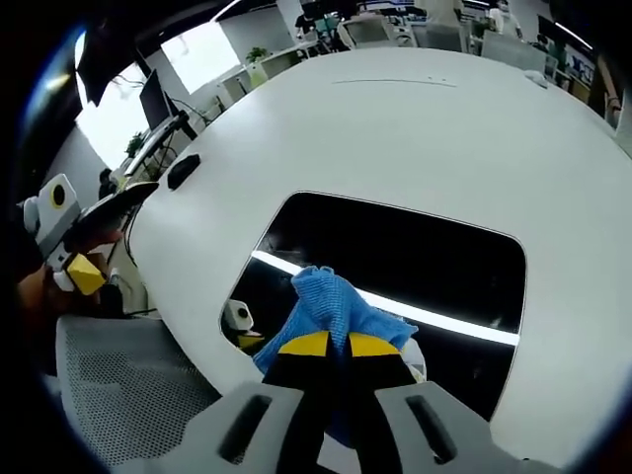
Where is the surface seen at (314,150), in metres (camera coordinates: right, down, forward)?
(-0.016, -0.119, 0.257)

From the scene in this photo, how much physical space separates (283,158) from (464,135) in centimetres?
24.8

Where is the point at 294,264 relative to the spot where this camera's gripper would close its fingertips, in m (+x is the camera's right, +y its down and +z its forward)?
(-0.038, -0.036, 0.043)

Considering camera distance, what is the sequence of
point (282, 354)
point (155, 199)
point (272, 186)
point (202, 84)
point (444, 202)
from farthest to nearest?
point (202, 84)
point (155, 199)
point (272, 186)
point (444, 202)
point (282, 354)

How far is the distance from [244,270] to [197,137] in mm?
693

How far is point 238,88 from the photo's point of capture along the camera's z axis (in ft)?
10.246

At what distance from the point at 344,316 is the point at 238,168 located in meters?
0.295

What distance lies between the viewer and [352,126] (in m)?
0.267

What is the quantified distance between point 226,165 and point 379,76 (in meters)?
0.414

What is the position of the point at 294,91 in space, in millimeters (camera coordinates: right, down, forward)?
(-88, -416, 467)

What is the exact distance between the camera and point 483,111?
221mm

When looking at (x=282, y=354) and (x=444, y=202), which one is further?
(x=444, y=202)

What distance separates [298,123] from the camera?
0.322 metres

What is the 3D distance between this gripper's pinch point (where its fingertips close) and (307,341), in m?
0.043

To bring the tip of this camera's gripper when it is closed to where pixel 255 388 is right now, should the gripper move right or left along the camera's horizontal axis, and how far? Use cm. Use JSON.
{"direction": "left", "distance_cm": 3.5}

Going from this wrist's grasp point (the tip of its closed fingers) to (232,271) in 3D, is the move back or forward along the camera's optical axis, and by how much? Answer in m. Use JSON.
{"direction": "forward", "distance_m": 0.065}

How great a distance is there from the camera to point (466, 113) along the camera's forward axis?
22.5 centimetres

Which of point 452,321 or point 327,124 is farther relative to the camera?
point 327,124

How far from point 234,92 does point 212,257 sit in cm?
452.7

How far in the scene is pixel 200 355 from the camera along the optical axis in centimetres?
15.3

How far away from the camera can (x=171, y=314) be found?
191 mm

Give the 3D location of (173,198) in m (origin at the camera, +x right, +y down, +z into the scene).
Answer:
(-0.329, -0.089, 0.352)

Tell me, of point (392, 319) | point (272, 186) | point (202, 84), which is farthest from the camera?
point (202, 84)

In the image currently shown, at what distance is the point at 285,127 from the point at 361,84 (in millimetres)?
220

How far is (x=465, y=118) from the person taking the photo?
0.218 metres

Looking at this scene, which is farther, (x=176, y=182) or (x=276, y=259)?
(x=176, y=182)

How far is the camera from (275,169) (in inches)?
10.28
